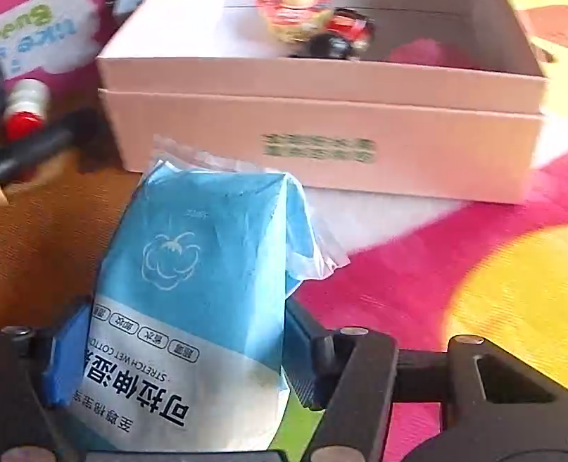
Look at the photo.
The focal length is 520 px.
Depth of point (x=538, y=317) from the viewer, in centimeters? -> 19.6 centimeters.
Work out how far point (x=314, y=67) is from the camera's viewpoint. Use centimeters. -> 20.2 centimeters.
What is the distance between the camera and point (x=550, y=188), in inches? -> 9.4 inches.
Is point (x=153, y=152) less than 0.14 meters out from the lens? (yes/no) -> No.
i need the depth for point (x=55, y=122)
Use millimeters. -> 275 millimeters.
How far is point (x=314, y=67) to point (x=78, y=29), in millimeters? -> 278 millimeters.
